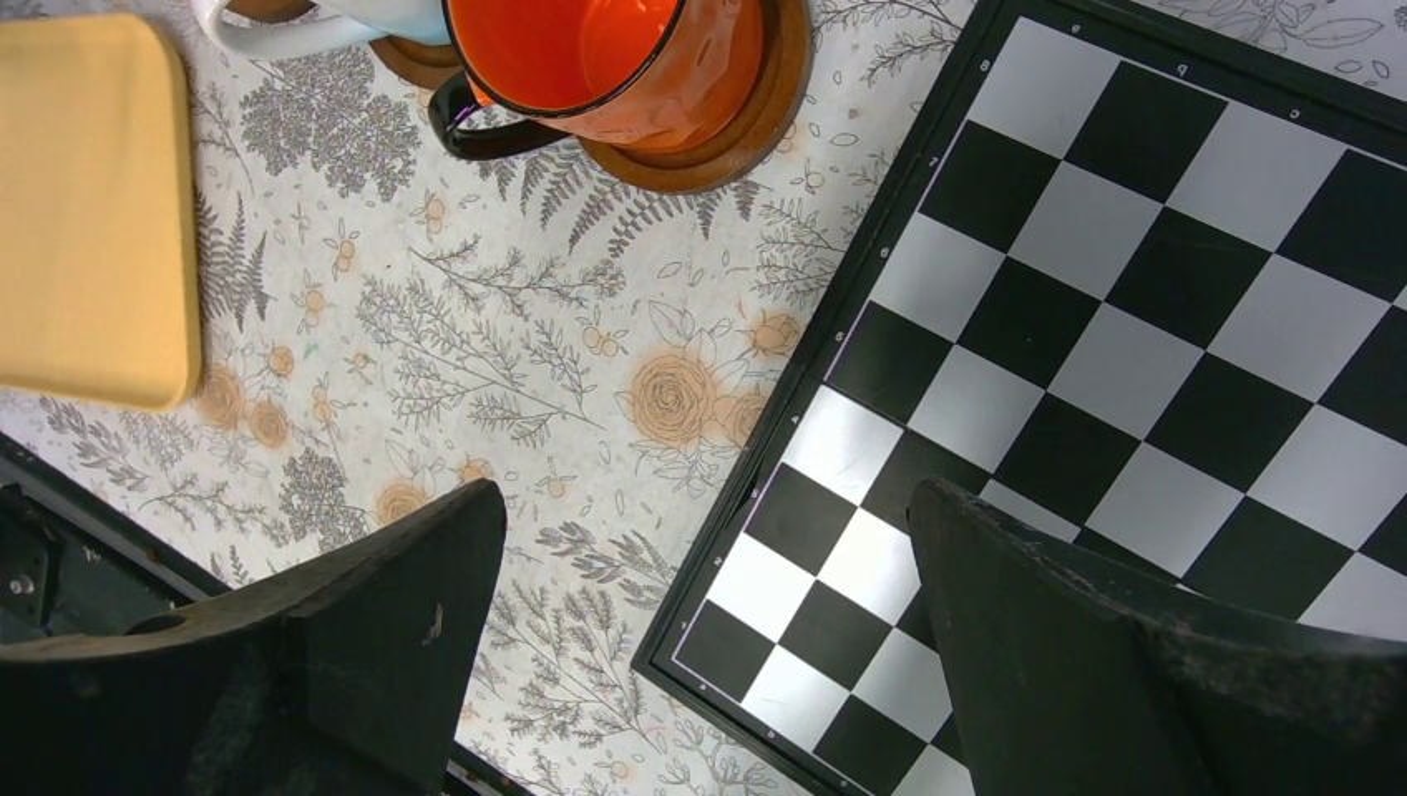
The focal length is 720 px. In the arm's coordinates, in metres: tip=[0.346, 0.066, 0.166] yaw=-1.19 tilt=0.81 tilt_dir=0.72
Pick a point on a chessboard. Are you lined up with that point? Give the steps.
Chessboard: pixel (1105, 340)
Spot straight below the gripper: (830, 410)
Gap right in the image ≈ 0.095 m
Gap up in the image ≈ 0.029 m
Image right, in the arm's axes = (cos(yaw), sin(yaw)) = (cos(-1.19), sin(-1.19)) = (0.372, -0.928)
Image up, in the arm's axes = (-sin(yaw), cos(yaw)) = (0.928, 0.372)
Move = gap right · image right + gap up · image up = 0.095 · (0.372, -0.928) + 0.029 · (0.928, 0.372) = (0.062, -0.077) m
Target = tip + move = (0.346, 0.066) + (0.062, -0.077) = (0.408, -0.011) m
Length of the move = √(0.062² + (-0.077)²) = 0.099 m
Lined up (within 0.02 m)? 0.099 ≥ 0.02, so no
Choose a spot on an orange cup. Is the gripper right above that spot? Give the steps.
Orange cup: pixel (657, 100)
Spot straight below the gripper: (830, 410)
Gap right in the image ≈ -0.047 m
Gap up in the image ≈ 0.106 m
Image right, in the arm's axes = (cos(yaw), sin(yaw)) = (cos(-1.19), sin(-1.19)) = (0.372, -0.928)
Image up, in the arm's axes = (-sin(yaw), cos(yaw)) = (0.928, 0.372)
Move = gap right · image right + gap up · image up = -0.047 · (0.372, -0.928) + 0.106 · (0.928, 0.372) = (0.081, 0.083) m
Target = tip + move = (0.346, 0.066) + (0.081, 0.083) = (0.427, 0.149) m
Length of the move = √(0.081² + 0.083²) = 0.116 m
Lined up (within 0.02 m)? 0.116 ≥ 0.02, so no
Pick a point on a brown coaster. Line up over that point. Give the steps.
Brown coaster: pixel (696, 169)
Spot straight below the gripper: (830, 410)
Gap right in the image ≈ -0.059 m
Gap up in the image ≈ 0.098 m
Image right, in the arm's axes = (cos(yaw), sin(yaw)) = (cos(-1.19), sin(-1.19)) = (0.372, -0.928)
Image up, in the arm's axes = (-sin(yaw), cos(yaw)) = (0.928, 0.372)
Move = gap right · image right + gap up · image up = -0.059 · (0.372, -0.928) + 0.098 · (0.928, 0.372) = (0.069, 0.091) m
Target = tip + move = (0.346, 0.066) + (0.069, 0.091) = (0.415, 0.157) m
Length of the move = √(0.069² + 0.091²) = 0.114 m
Lined up already (within 0.02 m)? 0.114 ≥ 0.02, so no
